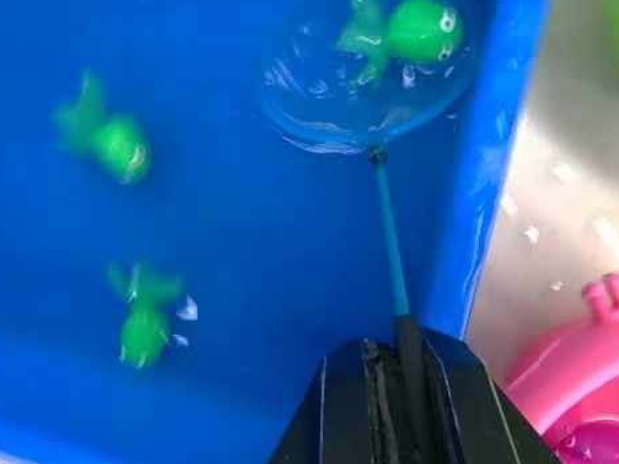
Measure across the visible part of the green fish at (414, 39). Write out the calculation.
Physical size ~ 3.7 cm
Edges: (339, 39), (462, 39)
Size in pixels = 462 - 339 = 123 px
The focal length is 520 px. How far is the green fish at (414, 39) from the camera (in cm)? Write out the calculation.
Depth = focal length * physical size / size in pixels = 520 * 3.7 / 123 = 15.6 cm
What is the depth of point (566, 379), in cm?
10.3
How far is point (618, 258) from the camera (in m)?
0.179
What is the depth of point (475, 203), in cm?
10.4
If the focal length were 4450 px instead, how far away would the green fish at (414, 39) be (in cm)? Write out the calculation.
Depth = focal length * physical size / size in pixels = 4450 * 3.7 / 123 = 133.9 cm
